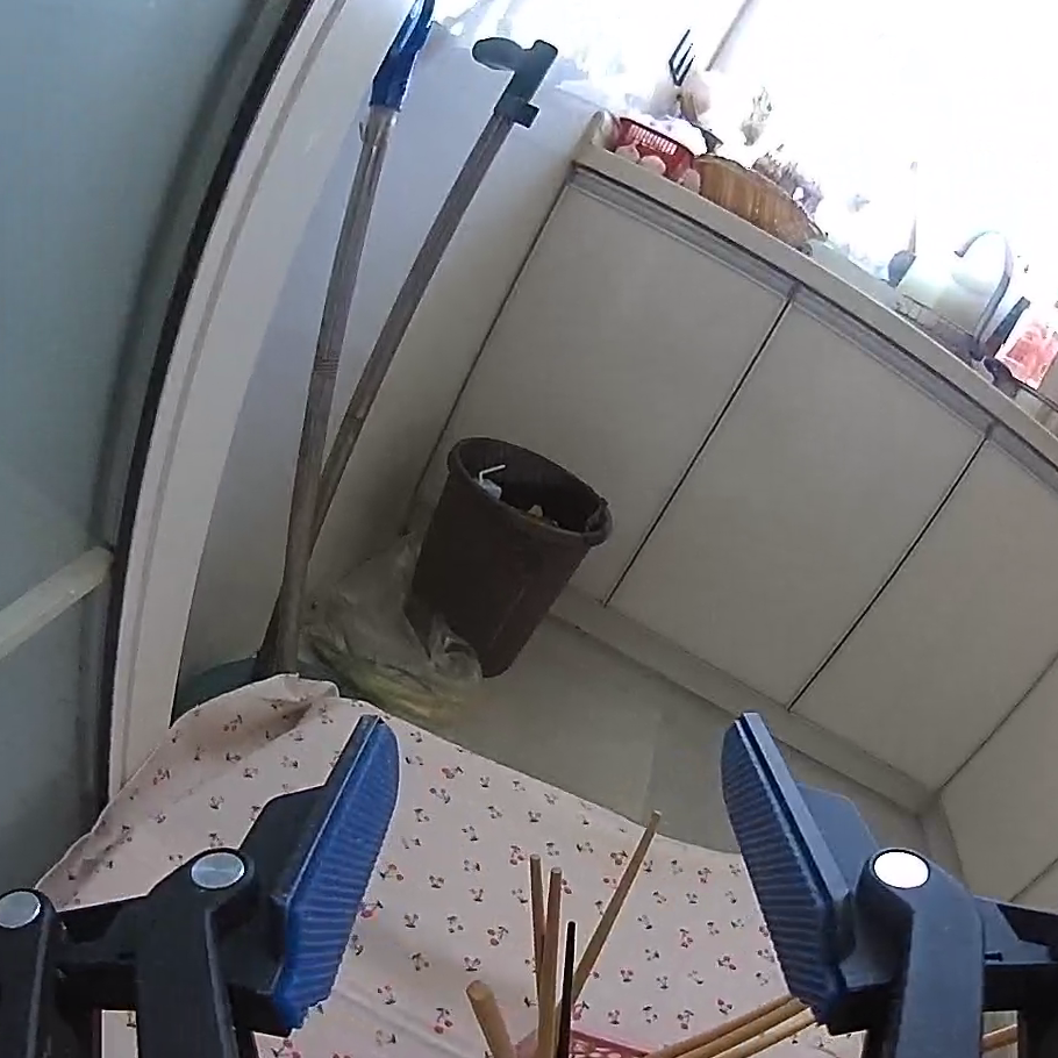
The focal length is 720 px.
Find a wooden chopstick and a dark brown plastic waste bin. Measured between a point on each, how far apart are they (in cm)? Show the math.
Wooden chopstick: at (483, 999), depth: about 19.5 cm
Dark brown plastic waste bin: at (502, 548), depth: about 96.7 cm
Difference in the image plane: about 16.0 cm
Depth difference = 96.7 - 19.5 = 77.2 cm
Straight-line distance = sqrt(difference in the image plane^2 + depth difference^2) = sqrt(16.0^2 + 77.2^2) = 78.8 cm
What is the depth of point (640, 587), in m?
1.264
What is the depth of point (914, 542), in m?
1.121
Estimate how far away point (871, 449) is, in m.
1.083
